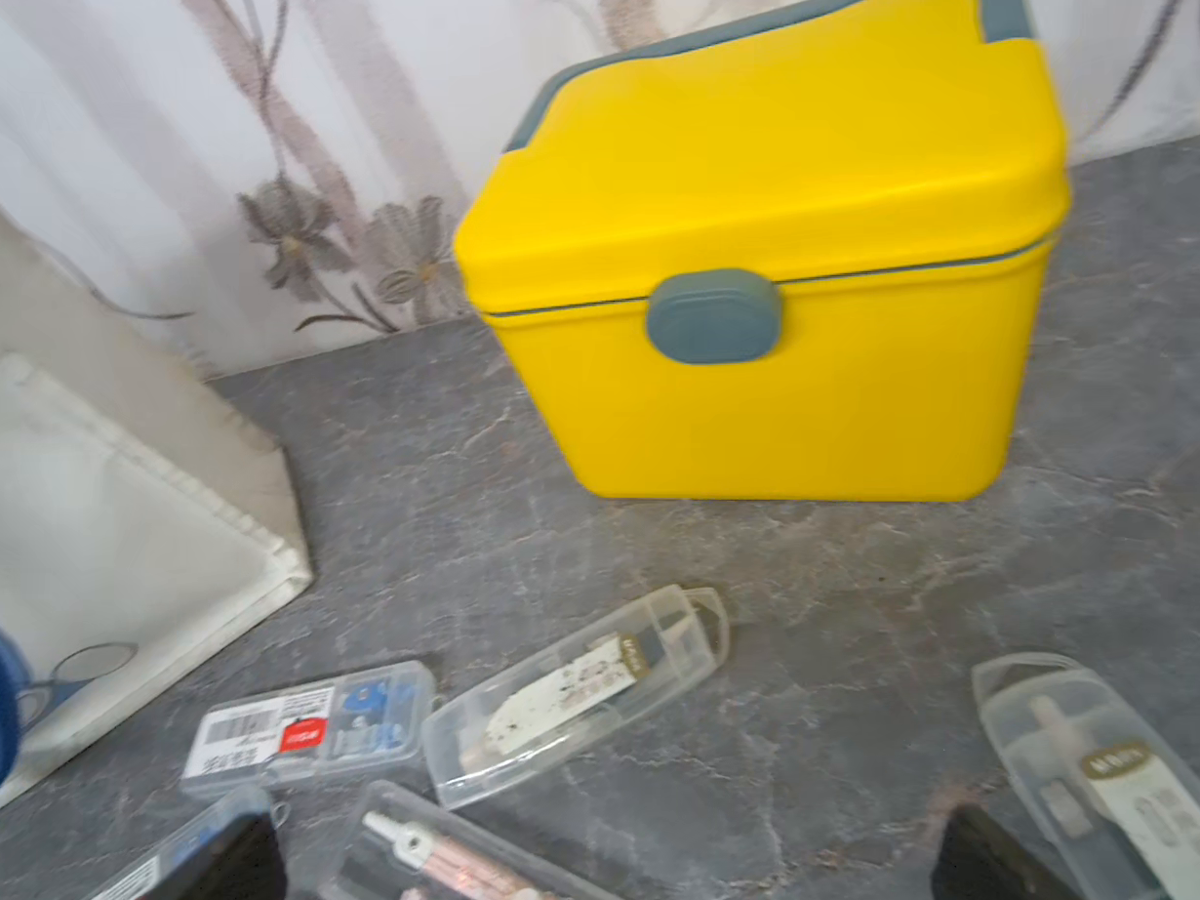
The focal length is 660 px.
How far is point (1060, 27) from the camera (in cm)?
37.0
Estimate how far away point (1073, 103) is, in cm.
39.3
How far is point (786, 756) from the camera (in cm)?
25.2
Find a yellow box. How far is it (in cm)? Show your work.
Location: (761, 226)
Opposite edges: (509, 355), (1067, 196)
Apparent size = √((1067 - 509)² + (355 - 196)²) = 580 px
Real size ≈ 19.5 cm
Distance = focal length × real size / apparent size = 660 × 19.5 / 580 = 22.2 cm
